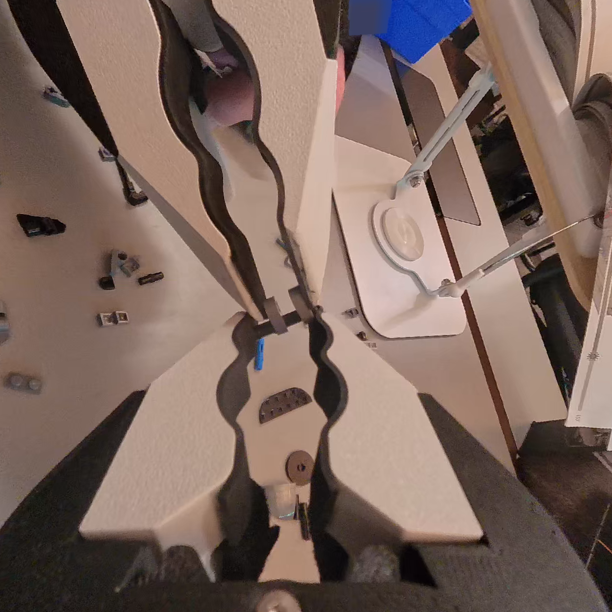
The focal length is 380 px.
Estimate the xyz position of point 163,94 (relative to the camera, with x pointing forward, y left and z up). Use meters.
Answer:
(0.110, 0.039, 0.057)

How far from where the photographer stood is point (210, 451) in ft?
0.24

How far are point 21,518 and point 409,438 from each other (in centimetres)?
7.4

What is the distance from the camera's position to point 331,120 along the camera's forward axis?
11.3 cm

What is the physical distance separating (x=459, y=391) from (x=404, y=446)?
1.193 feet

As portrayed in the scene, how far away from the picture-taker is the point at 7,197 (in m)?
0.22

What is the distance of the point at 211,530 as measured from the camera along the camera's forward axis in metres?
0.07

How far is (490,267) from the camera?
13.87 inches

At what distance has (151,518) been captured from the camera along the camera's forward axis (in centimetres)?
5.9

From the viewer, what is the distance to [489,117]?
2.31 meters

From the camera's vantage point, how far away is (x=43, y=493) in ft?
0.20

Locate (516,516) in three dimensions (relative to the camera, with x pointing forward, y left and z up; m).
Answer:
(0.064, -0.036, -0.037)

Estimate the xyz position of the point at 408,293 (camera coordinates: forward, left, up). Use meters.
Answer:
(0.409, -0.105, 0.009)

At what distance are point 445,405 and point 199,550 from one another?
36.2cm

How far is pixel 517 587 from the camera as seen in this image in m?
0.05
